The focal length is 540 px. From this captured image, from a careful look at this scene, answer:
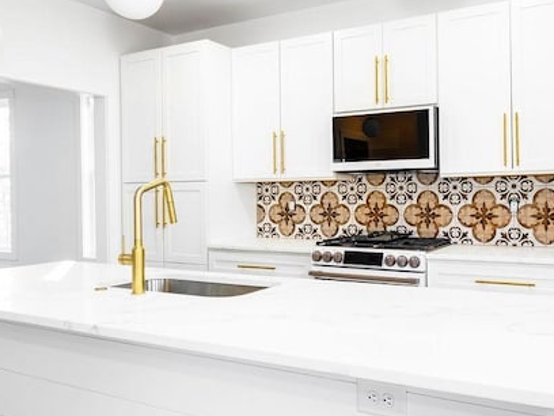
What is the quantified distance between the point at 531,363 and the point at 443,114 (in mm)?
2446

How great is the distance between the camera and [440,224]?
3.58m

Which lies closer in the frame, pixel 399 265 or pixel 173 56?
pixel 399 265

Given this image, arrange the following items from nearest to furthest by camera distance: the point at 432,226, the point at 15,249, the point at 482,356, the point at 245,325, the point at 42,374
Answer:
the point at 482,356 < the point at 245,325 < the point at 42,374 < the point at 432,226 < the point at 15,249

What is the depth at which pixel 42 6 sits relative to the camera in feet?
12.6

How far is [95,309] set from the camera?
170 centimetres

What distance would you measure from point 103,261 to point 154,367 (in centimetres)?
288

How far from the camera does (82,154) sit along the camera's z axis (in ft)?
17.1

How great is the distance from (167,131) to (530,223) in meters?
2.65

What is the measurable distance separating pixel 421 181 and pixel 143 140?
214cm

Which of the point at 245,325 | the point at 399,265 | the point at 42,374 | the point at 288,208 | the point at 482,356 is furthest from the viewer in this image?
the point at 288,208

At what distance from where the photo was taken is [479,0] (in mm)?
3347

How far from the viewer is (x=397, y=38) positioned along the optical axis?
11.0 feet

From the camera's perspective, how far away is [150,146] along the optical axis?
421 centimetres

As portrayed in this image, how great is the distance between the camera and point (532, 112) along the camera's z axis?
115 inches

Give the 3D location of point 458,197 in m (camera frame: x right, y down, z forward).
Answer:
(1.22, -0.07, 3.50)

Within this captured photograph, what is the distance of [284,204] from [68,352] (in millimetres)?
2673

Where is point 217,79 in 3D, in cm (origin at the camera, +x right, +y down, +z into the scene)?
(-43, -95, 400)

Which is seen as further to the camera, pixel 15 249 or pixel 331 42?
pixel 15 249

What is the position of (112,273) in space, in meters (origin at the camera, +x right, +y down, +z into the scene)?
(-0.71, 0.29, 2.43)

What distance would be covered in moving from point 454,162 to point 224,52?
1.94 m

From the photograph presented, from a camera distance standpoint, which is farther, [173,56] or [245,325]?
[173,56]

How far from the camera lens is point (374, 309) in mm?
1539
